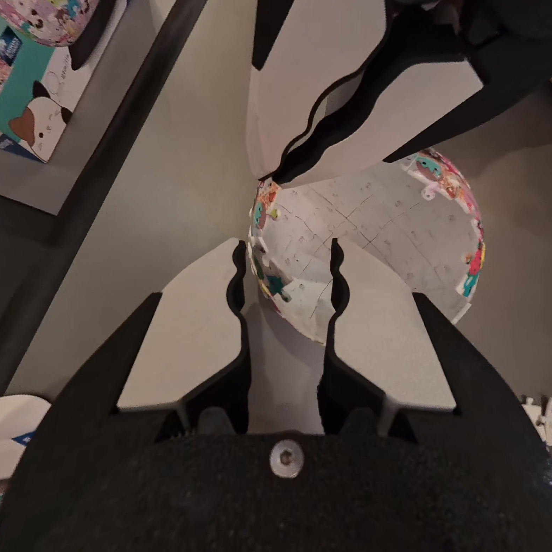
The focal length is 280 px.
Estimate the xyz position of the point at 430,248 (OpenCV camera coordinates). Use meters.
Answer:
(0.076, -0.013, 0.133)

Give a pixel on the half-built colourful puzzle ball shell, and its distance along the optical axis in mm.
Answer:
(374, 238), 154 mm

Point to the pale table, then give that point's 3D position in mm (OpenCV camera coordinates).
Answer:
(180, 179), at (-77, -79, 231)

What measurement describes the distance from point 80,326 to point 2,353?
49 millimetres

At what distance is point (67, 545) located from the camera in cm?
4.4

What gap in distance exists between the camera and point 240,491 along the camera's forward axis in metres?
0.047

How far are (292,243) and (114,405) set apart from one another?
0.109m

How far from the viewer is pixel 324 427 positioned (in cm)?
22.7

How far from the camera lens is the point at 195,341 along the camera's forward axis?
0.078 metres

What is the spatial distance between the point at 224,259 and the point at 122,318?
0.148m

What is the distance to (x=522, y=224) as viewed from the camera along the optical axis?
0.263m

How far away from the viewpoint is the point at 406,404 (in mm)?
61

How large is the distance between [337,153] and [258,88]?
0.126 ft

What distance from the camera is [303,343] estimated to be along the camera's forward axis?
9.08 inches

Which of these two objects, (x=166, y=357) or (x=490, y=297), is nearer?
(x=166, y=357)

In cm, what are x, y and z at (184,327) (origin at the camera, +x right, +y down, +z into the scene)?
(-2.5, 1.4, 8.2)

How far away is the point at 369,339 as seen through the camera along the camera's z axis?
76mm

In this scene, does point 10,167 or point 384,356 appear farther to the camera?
point 10,167

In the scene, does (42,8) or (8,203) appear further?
(8,203)
